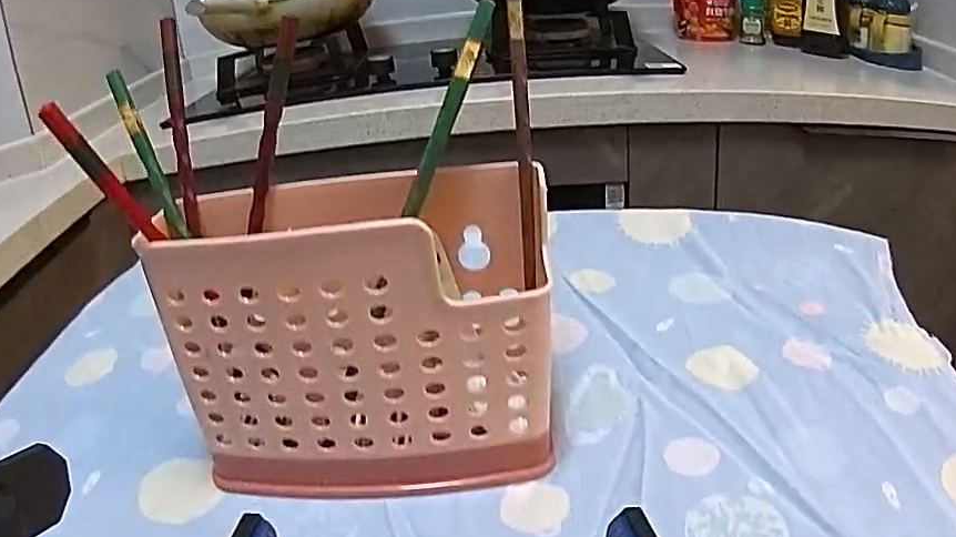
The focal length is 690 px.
### Nudging the pink perforated utensil holder at (328, 365) so it sits nearer the image's vertical centre line means moving it which way, right or left? Return JSON.
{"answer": "right"}

### In the picture, is moving to the pink perforated utensil holder at (328, 365) from the centre a move away from or towards the left edge? Return JSON.
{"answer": "towards"}

